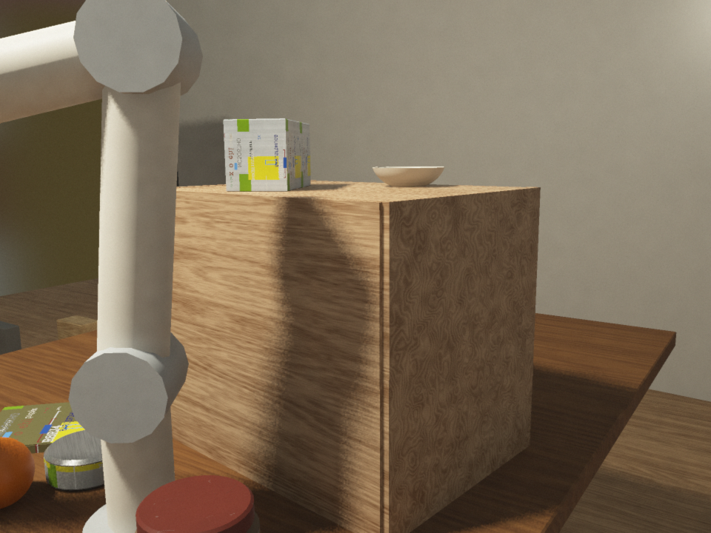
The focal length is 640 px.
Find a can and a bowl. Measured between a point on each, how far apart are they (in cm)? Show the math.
Can: pixel (75, 463), depth ≈ 65.1 cm
Bowl: pixel (408, 175), depth ≈ 71.3 cm
Difference across the image ≈ 45.8 cm
Depth difference = 71.3 - 65.1 = 6.2 cm
Total distance = √(difference across the image² + depth difference²) = √(45.8² + 6.2²) = 46.2 cm
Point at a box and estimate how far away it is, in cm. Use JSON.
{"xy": [266, 155], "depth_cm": 66.4}
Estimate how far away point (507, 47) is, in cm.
297.2
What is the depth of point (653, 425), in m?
2.423
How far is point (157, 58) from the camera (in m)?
0.447
